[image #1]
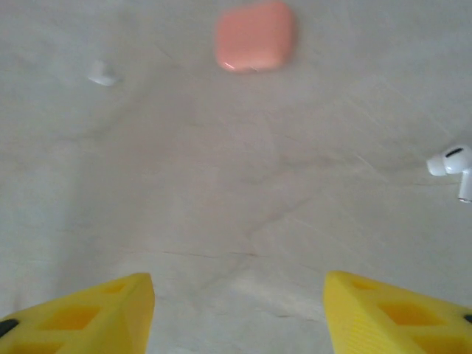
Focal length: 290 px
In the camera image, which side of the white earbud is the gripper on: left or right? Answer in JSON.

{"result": "left"}

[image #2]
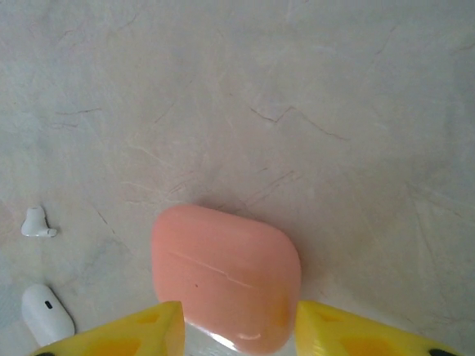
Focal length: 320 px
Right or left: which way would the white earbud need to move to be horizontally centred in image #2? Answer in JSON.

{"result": "right"}

